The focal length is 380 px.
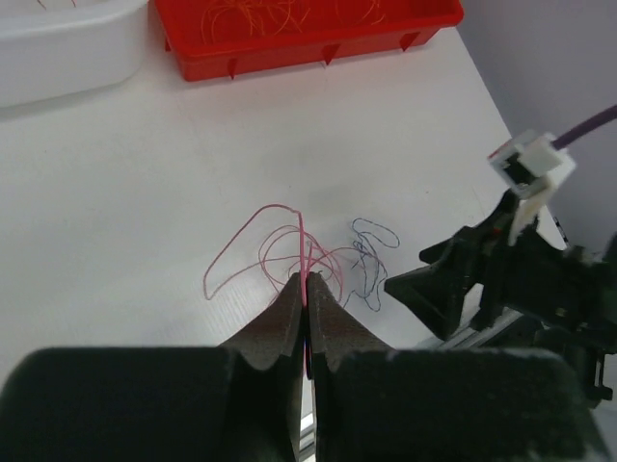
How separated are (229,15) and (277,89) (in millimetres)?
118

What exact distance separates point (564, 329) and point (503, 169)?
12.4cm

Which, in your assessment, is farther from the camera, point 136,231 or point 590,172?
point 590,172

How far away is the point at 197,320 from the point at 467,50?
2.092 ft

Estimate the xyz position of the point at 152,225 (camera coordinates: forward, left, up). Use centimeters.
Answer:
(42.5, 17.8, 1.3)

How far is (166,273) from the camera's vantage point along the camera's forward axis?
1.375 feet

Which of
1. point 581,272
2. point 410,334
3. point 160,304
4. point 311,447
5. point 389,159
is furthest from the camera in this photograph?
point 389,159

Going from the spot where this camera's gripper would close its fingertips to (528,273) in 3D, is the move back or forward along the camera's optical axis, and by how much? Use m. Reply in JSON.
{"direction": "forward", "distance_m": 0.128}

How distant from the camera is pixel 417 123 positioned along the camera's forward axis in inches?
23.18

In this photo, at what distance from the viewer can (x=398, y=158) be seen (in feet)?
1.842

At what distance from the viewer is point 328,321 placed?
9.3 centimetres

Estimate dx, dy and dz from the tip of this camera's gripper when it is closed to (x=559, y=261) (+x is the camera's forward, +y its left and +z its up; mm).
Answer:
(126, -184, -1)

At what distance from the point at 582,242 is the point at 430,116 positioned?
0.367m

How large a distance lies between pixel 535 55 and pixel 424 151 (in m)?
0.279

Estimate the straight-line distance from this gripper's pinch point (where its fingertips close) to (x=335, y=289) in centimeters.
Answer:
33.8

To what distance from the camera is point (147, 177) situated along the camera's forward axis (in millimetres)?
435

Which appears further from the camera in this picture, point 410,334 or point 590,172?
point 590,172

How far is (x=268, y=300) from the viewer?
0.451 meters

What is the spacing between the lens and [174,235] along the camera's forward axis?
0.431 meters

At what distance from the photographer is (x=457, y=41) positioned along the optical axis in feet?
2.176

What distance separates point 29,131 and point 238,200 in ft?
0.771

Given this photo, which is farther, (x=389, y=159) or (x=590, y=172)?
(x=590, y=172)

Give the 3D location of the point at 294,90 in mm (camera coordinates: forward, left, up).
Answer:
(527, 23, 204)

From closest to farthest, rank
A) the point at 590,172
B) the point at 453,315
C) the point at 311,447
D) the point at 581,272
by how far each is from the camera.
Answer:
the point at 311,447, the point at 581,272, the point at 453,315, the point at 590,172

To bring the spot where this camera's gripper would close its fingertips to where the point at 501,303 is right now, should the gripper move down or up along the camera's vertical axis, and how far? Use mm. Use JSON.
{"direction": "down", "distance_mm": 35}

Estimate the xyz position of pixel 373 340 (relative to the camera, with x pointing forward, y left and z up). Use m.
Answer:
(0.082, -0.014, -0.022)

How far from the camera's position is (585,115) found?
1.984 feet
